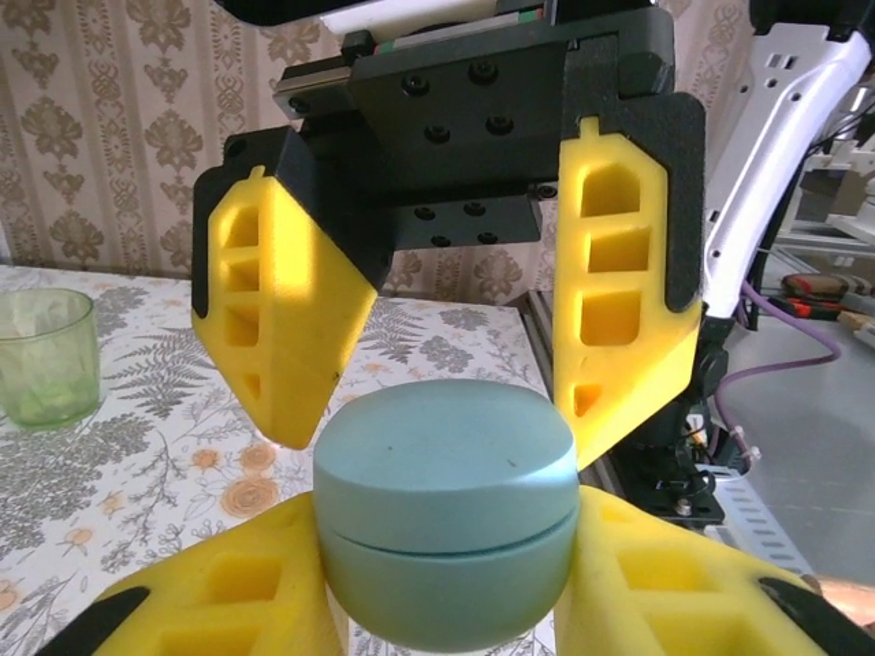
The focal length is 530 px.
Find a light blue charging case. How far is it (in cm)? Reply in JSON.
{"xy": [447, 495], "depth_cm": 6.2}
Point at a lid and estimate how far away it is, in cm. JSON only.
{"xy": [435, 465], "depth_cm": 6.8}
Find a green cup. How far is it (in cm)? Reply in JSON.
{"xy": [49, 369], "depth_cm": 38.9}
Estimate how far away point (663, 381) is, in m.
0.099
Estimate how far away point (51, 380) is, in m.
0.395
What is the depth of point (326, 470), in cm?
7.0
